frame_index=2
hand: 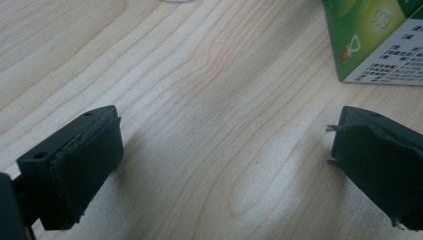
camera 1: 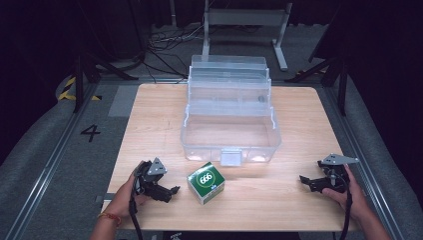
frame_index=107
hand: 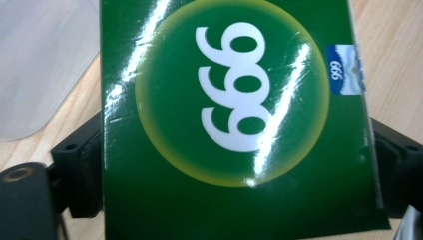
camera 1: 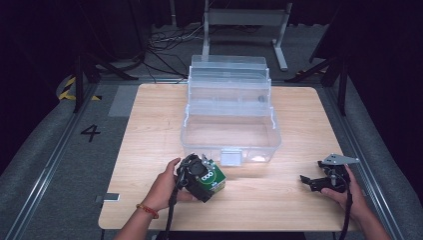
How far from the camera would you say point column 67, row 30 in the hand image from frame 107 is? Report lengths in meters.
0.14
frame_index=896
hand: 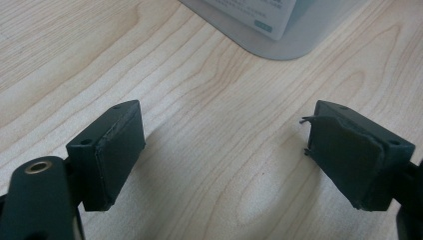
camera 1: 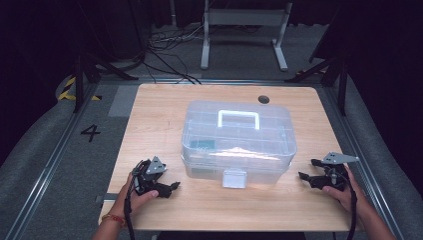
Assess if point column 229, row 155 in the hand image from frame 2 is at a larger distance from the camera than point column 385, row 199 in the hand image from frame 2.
yes
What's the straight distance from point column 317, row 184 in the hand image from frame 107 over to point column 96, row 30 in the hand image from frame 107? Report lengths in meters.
0.15
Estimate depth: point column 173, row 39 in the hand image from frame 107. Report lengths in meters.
0.07
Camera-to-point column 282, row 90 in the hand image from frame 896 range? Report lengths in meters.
0.11
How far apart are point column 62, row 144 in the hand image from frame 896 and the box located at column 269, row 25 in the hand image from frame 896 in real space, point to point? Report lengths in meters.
0.12
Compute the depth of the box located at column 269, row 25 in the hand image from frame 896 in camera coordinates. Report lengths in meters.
0.12
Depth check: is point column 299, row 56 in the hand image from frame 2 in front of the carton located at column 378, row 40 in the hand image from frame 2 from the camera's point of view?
no
